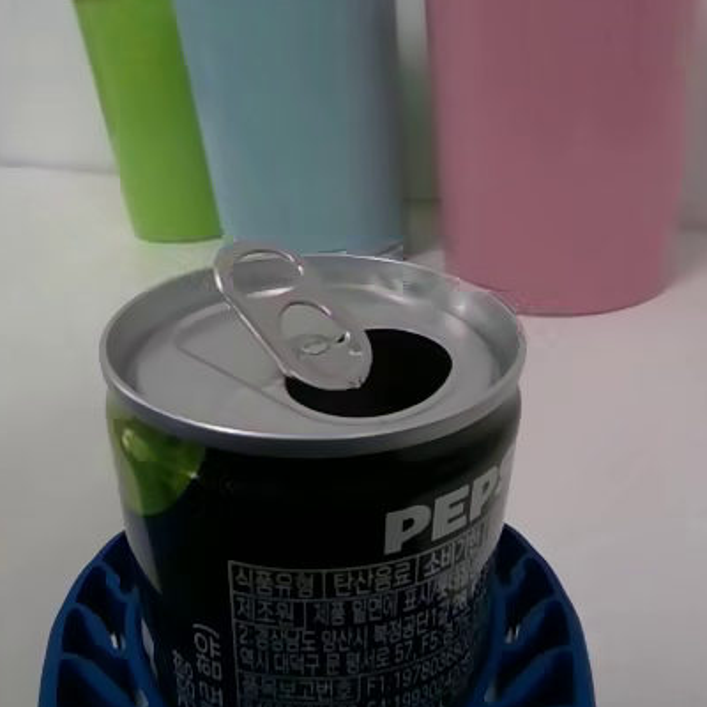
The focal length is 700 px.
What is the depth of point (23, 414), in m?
0.416
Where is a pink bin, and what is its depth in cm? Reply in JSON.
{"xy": [561, 82], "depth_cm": 36.0}
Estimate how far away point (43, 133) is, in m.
0.958
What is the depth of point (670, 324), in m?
0.413
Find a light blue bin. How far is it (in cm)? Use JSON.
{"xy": [299, 92], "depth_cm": 44.6}
